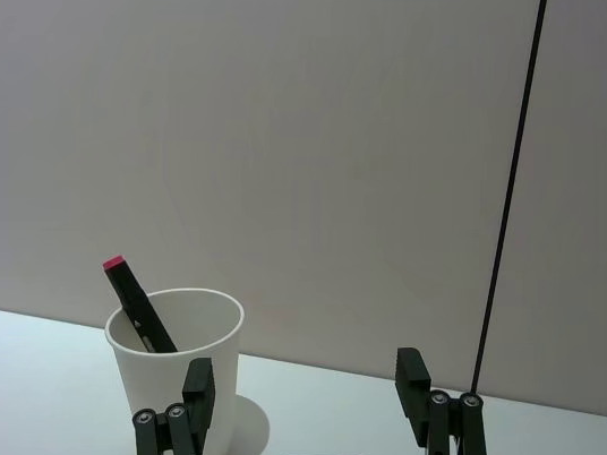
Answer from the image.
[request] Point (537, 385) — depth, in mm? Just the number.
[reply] 371
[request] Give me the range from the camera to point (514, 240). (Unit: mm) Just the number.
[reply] 340
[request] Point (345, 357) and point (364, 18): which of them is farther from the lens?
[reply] point (345, 357)
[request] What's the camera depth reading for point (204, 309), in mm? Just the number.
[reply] 329
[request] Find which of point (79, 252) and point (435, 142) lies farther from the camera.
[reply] point (79, 252)
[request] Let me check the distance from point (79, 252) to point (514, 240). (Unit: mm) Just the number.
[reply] 417
